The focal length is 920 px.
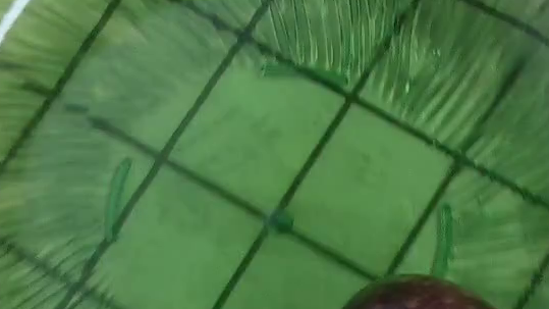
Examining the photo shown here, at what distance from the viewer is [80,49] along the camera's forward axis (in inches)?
11.81

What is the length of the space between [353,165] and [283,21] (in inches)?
2.10

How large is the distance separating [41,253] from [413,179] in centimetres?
11.7

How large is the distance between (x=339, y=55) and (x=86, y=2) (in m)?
0.08

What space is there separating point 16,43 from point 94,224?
59mm

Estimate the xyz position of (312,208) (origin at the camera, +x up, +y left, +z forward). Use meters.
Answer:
(-0.017, -0.012, 0.288)

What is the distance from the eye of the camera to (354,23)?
30.2 cm

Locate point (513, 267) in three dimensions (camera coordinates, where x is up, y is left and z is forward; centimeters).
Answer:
(-3.4, -7.2, 27.4)

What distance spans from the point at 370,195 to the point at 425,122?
0.097 feet

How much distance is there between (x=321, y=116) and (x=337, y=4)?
0.04 m

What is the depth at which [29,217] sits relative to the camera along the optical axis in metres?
0.29

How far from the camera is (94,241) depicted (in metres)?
0.29

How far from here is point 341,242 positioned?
0.28 metres

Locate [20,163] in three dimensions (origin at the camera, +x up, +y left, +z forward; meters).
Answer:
(-0.003, 0.078, 0.291)

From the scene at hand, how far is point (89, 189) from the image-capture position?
29.1 centimetres

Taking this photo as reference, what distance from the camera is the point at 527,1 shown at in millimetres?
272

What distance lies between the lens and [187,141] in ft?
0.97

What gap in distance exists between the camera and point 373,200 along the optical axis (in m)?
0.29
